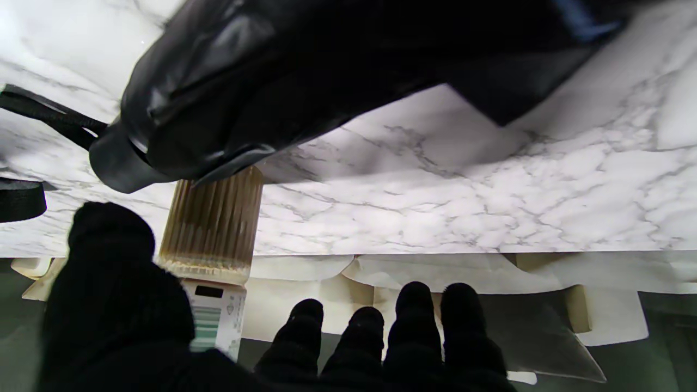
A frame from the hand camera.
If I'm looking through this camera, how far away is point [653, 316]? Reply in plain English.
Point [653, 316] sits 561 mm from the camera.
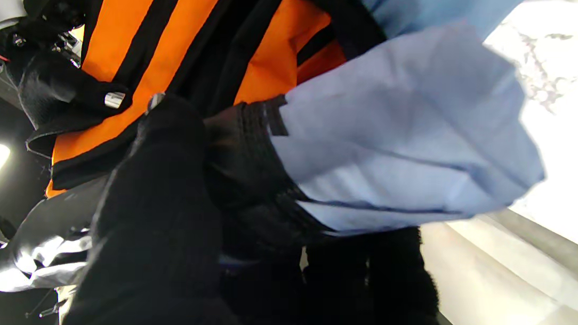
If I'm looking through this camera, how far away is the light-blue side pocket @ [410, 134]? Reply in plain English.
The light-blue side pocket @ [410, 134] sits 76 mm from the camera.
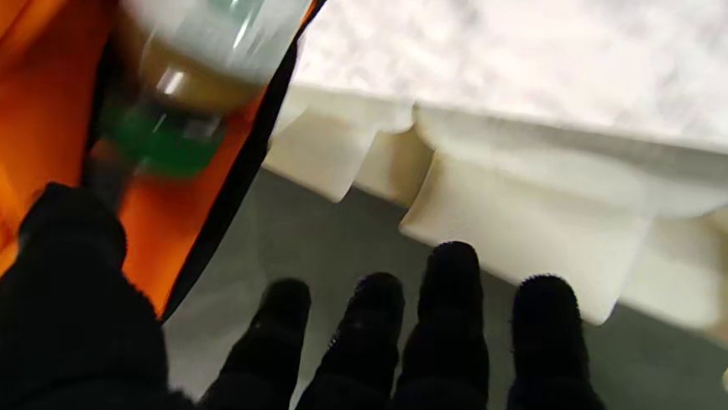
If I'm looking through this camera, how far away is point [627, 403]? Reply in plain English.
Point [627, 403] sits 565 mm from the camera.
